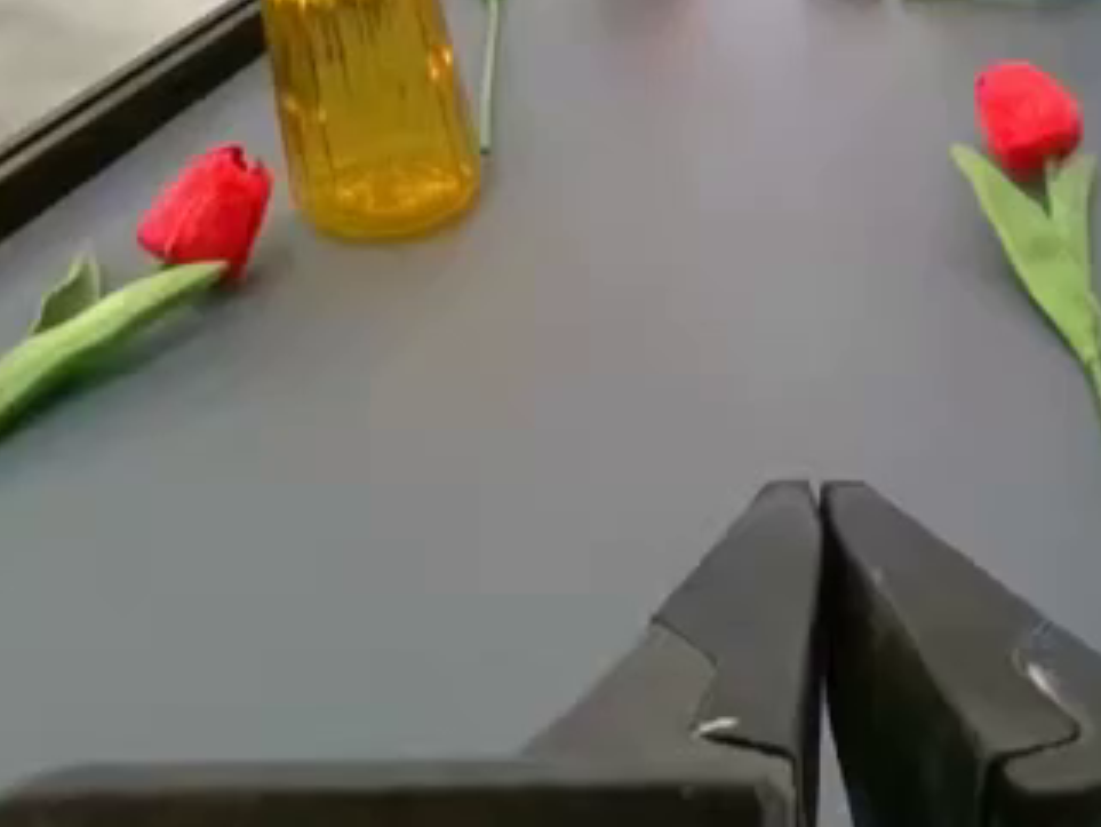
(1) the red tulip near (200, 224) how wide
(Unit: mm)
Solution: 30 mm
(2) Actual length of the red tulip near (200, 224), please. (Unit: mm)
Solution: 42 mm
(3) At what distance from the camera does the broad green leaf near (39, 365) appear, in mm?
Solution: 309 mm
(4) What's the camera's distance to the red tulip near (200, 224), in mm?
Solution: 343 mm
